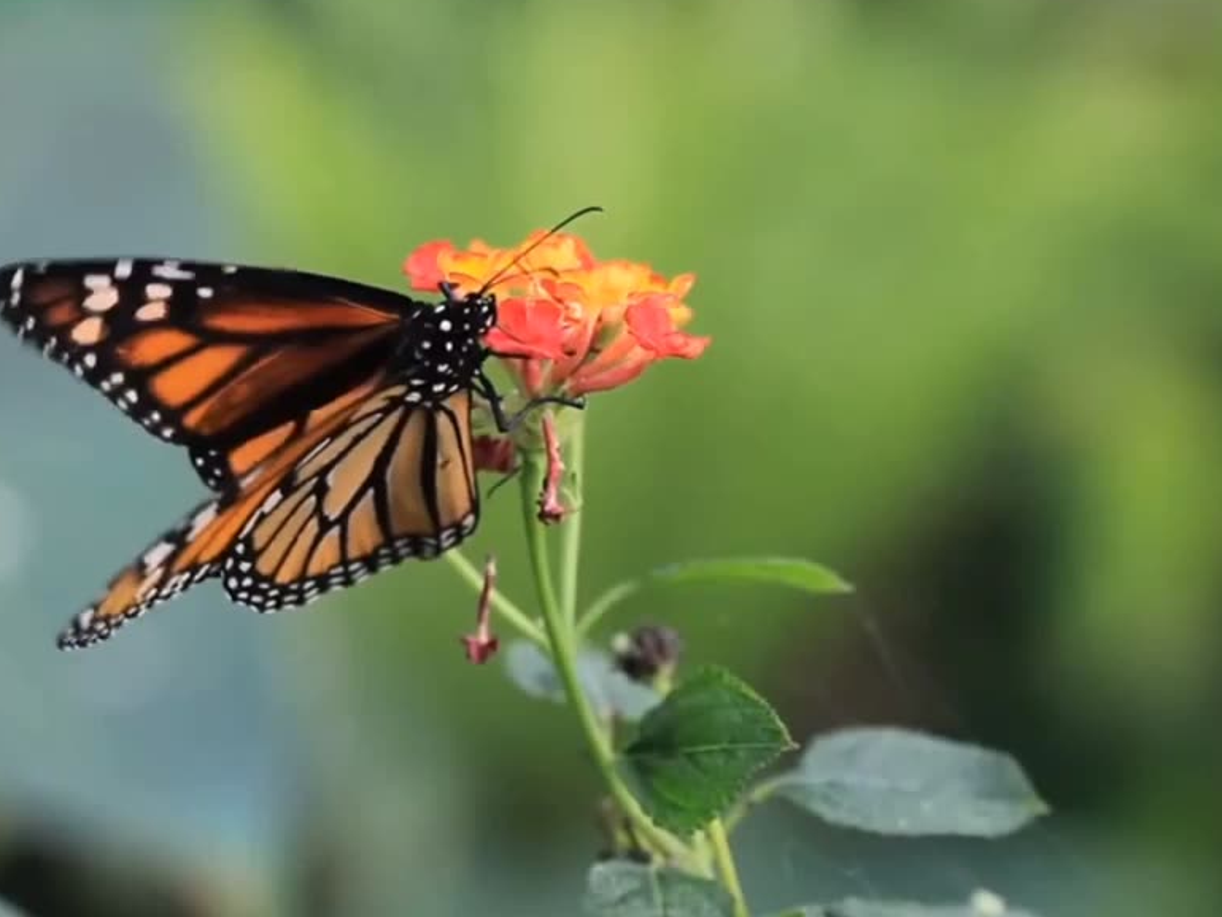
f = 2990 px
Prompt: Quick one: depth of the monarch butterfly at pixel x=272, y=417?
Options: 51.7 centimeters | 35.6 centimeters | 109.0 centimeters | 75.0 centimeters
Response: 35.6 centimeters

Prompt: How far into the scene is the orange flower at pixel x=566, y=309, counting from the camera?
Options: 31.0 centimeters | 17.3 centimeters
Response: 31.0 centimeters

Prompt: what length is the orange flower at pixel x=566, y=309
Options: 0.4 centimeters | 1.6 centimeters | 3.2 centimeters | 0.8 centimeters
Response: 3.2 centimeters

